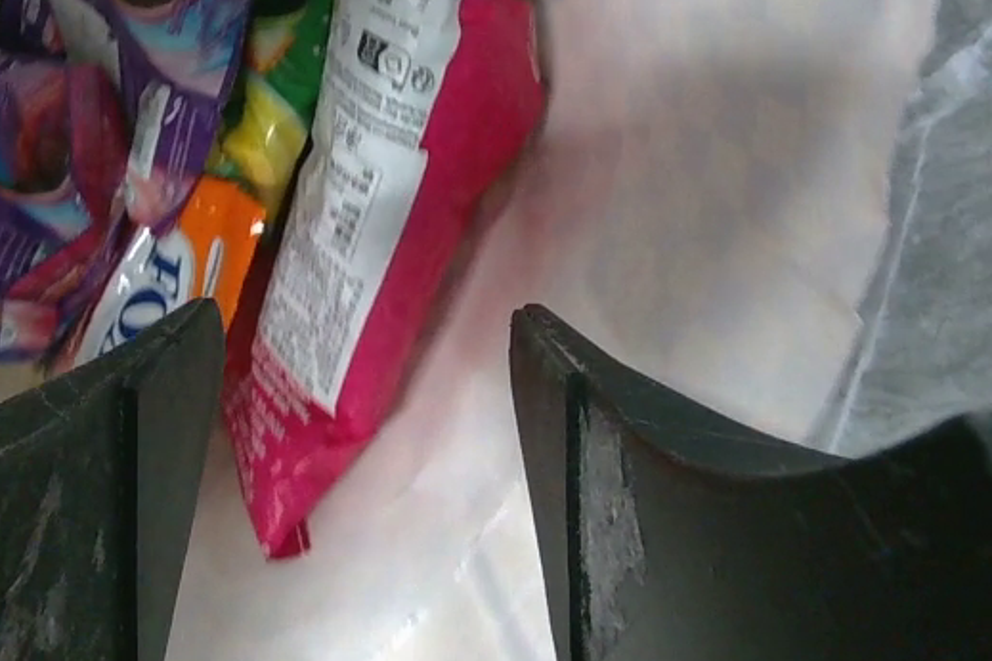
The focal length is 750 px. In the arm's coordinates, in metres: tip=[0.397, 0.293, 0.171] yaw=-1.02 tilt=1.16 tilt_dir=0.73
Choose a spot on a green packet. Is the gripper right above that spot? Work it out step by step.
Green packet: at (262, 140)
Spot straight below the gripper: (502, 351)
Error right in the image ≈ -0.067 m
Error up in the image ≈ 0.066 m
Image right, in the arm's axes = (cos(yaw), sin(yaw)) = (cos(-1.02), sin(-1.02)) = (0.523, -0.852)
Image up, in the arm's axes = (-sin(yaw), cos(yaw)) = (0.852, 0.523)
Move = error right * image right + error up * image up = -0.067 * (0.523, -0.852) + 0.066 * (0.852, 0.523) = (0.021, 0.092) m
New position = tip + move = (0.397, 0.293) + (0.021, 0.092) = (0.418, 0.385) m
Length of the move = sqrt(0.021^2 + 0.092^2) = 0.094 m
Lined up (within 0.02 m)? 0.094 >= 0.02, so no
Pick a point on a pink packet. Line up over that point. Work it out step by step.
Pink packet: at (432, 100)
Spot straight below the gripper: (502, 351)
Error right in the image ≈ -0.001 m
Error up in the image ≈ 0.061 m
Image right, in the arm's axes = (cos(yaw), sin(yaw)) = (cos(-1.02), sin(-1.02)) = (0.523, -0.852)
Image up, in the arm's axes = (-sin(yaw), cos(yaw)) = (0.852, 0.523)
Move = error right * image right + error up * image up = -0.001 * (0.523, -0.852) + 0.061 * (0.852, 0.523) = (0.051, 0.033) m
New position = tip + move = (0.397, 0.293) + (0.051, 0.033) = (0.448, 0.326) m
Length of the move = sqrt(0.051^2 + 0.033^2) = 0.061 m
Lined up already (within 0.02 m)? 0.061 >= 0.02, so no
